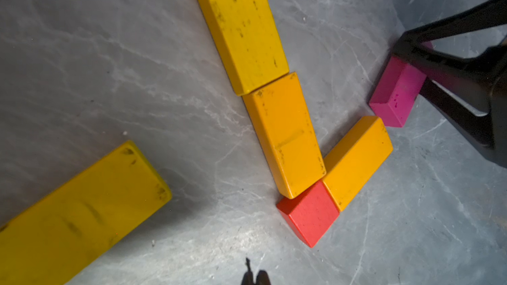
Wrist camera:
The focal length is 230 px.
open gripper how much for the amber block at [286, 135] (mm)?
31 mm
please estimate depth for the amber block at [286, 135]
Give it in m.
0.124 m
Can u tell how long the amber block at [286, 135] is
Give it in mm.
60 mm
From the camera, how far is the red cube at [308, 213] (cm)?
13.9 cm
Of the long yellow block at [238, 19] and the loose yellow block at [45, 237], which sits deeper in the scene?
The long yellow block
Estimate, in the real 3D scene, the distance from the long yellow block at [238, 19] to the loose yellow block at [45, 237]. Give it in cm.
11.4 cm
